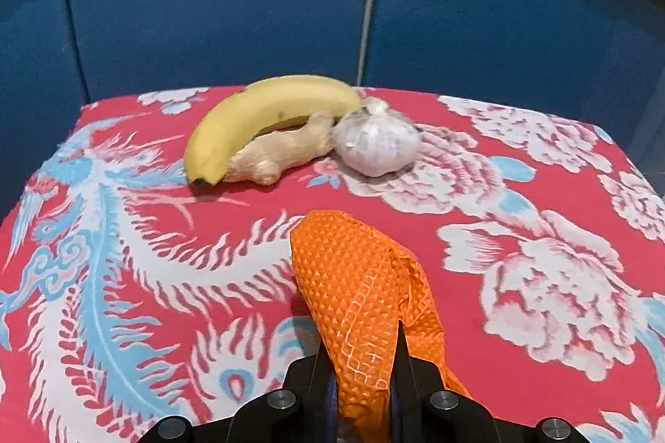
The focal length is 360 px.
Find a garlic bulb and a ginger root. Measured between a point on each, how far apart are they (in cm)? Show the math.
Garlic bulb: at (376, 138), depth ≈ 20.7 cm
Ginger root: at (269, 154), depth ≈ 20.1 cm
Difference in the image plane ≈ 6.3 cm
Depth difference = 20.7 - 20.1 = 0.6 cm
Total distance = √(difference in the image plane² + depth difference²) = √(6.3² + 0.6²) = 6.3 cm
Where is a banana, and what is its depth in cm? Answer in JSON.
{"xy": [279, 101], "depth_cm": 23.4}
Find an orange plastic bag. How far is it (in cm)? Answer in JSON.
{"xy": [360, 283], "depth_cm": 10.1}
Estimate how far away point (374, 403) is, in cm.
8.6
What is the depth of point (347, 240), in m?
0.110
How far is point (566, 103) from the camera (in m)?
0.585
